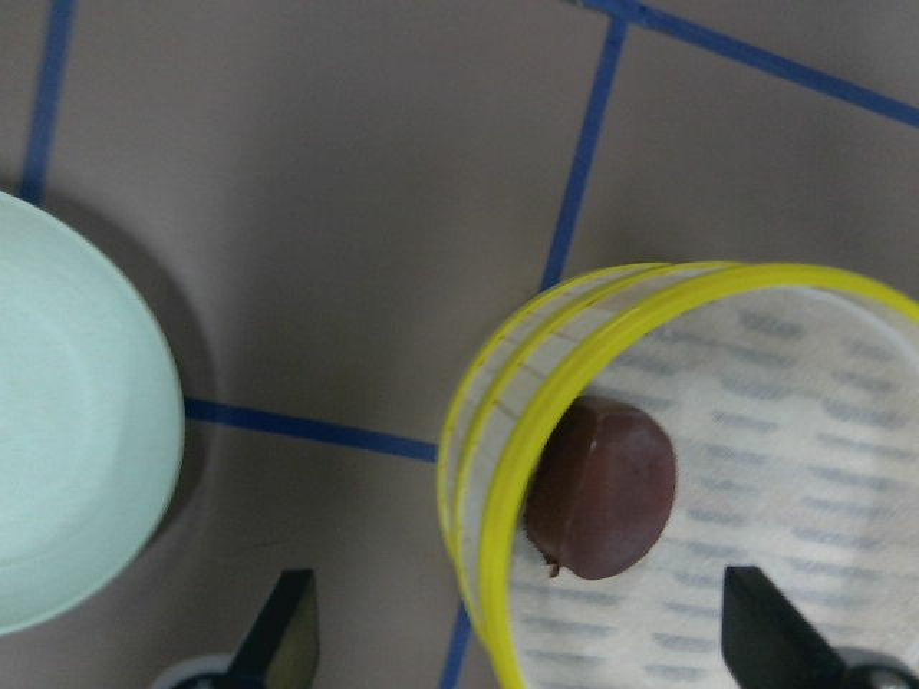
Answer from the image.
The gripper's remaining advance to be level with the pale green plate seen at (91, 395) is 150 millimetres.
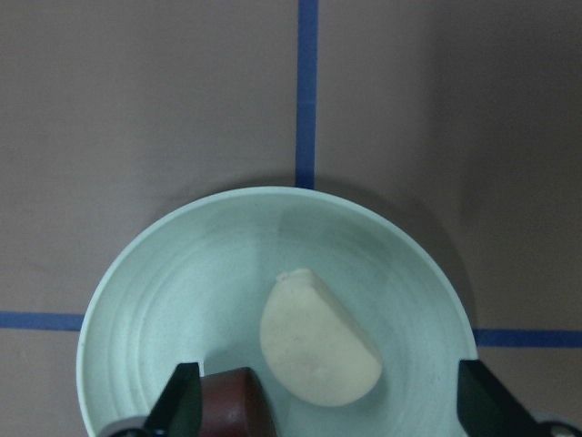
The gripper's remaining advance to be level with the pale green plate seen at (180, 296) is 68 millimetres.
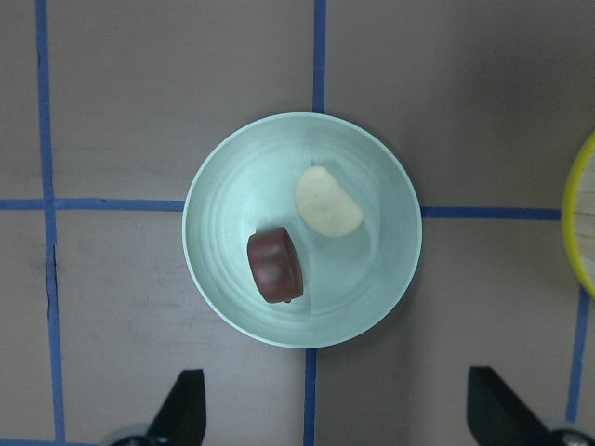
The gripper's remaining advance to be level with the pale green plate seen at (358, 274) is 225 millimetres.
